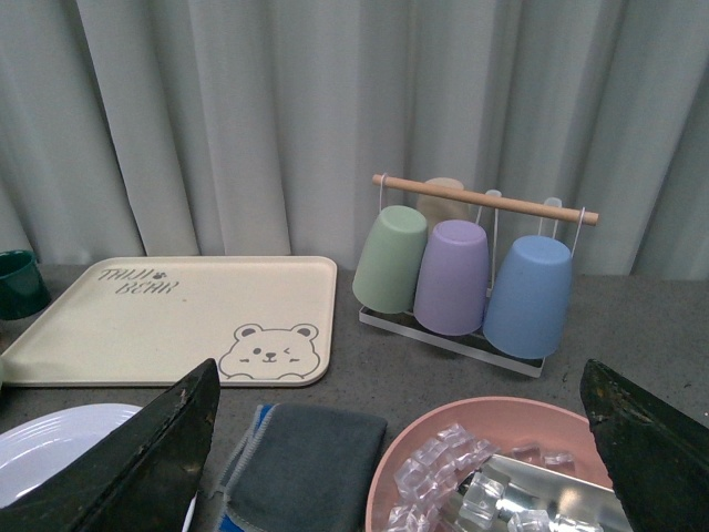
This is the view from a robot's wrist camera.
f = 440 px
Prompt: Gust hitting the cup rack @ (473, 346) on its centre-facing side: would it move right or left in the photo?
Response: Right.

Prompt: In photo terms, if a rope tied to the plate @ (42, 446) is pulled rightwards, does the plate @ (42, 446) move away from the centre or toward the centre?
Response: Toward the centre.

